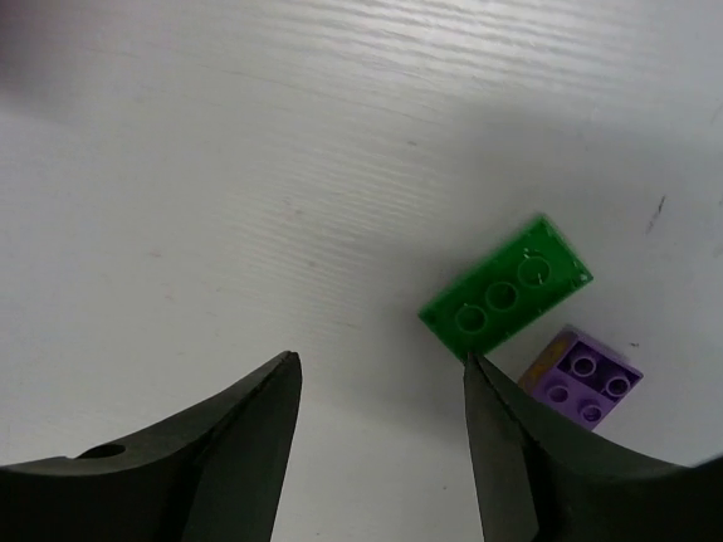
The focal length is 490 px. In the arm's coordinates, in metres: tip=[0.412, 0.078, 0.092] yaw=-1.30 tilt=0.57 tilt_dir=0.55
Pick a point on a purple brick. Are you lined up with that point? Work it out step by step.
Purple brick: pixel (581, 377)
Going straight down, the gripper lands at: (416, 293)
Offset right in the image ≈ 0.071 m
Offset up in the image ≈ -0.026 m
Image right, in the arm's axes = (cos(yaw), sin(yaw)) = (cos(-1.30), sin(-1.30)) = (0.267, -0.964)
Image up, in the arm's axes = (-sin(yaw), cos(yaw)) = (0.964, 0.267)
Move = offset right × image right + offset up × image up = 0.071 × (0.267, -0.964) + (-0.026) × (0.964, 0.267) = (-0.006, -0.075) m
Target = tip + move = (0.412, 0.078) + (-0.006, -0.075) = (0.406, 0.003) m
Distance to move = √((-0.006)² + (-0.075)²) = 0.075 m
Lined up (within 0.02 m)? 0.075 ≥ 0.02, so no
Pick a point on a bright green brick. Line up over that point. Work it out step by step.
Bright green brick: pixel (506, 289)
Going straight down, the gripper lands at: (416, 293)
Offset right in the image ≈ 0.037 m
Offset up in the image ≈ 0.007 m
Image right, in the arm's axes = (cos(yaw), sin(yaw)) = (cos(-1.30), sin(-1.30)) = (0.267, -0.964)
Image up, in the arm's axes = (-sin(yaw), cos(yaw)) = (0.964, 0.267)
Move = offset right × image right + offset up × image up = 0.037 × (0.267, -0.964) + 0.007 × (0.964, 0.267) = (0.017, -0.034) m
Target = tip + move = (0.412, 0.078) + (0.017, -0.034) = (0.429, 0.044) m
Distance to move = √(0.017² + (-0.034)²) = 0.038 m
Lined up to begin with (within 0.02 m)? 0.038 ≥ 0.02, so no
